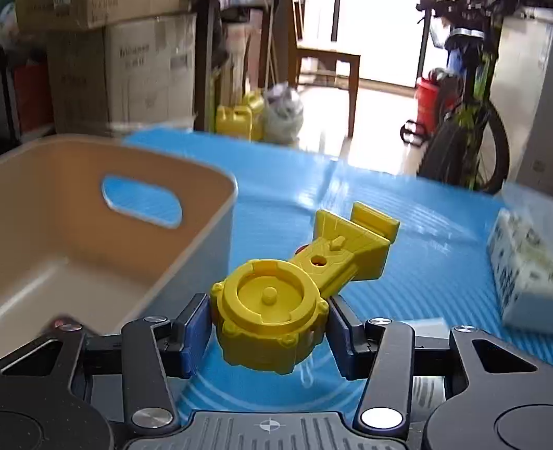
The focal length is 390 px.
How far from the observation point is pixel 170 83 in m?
1.04

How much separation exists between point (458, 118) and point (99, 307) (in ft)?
2.92

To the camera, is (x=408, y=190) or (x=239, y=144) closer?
(x=408, y=190)

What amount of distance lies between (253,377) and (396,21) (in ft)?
9.89

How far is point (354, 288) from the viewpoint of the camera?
33.4 centimetres

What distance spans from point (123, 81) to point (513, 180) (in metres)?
1.33

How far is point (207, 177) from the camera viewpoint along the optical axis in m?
0.25

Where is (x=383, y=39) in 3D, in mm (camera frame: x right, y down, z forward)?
(835, -1430, 2694)

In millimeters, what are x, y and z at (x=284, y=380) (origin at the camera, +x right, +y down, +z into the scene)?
(6, 106, 251)

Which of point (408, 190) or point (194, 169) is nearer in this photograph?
point (194, 169)

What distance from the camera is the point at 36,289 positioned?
0.950 feet

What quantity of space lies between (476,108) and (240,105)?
1.04 m

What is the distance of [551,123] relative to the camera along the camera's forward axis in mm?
1064

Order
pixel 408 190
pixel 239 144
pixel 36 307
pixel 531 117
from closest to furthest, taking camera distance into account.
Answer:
pixel 36 307 → pixel 408 190 → pixel 239 144 → pixel 531 117

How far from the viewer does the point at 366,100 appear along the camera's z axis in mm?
2555

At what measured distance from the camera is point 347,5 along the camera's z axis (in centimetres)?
260.5

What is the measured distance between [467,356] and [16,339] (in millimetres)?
301

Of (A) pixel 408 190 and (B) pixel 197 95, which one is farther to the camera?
(B) pixel 197 95

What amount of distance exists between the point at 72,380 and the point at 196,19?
4.077 feet

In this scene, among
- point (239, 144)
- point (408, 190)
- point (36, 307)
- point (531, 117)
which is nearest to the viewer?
point (36, 307)

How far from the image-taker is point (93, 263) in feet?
1.05

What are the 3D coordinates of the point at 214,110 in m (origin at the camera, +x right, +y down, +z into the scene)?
(-0.233, -0.427, 1.406)

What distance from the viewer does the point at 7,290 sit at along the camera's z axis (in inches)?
10.63
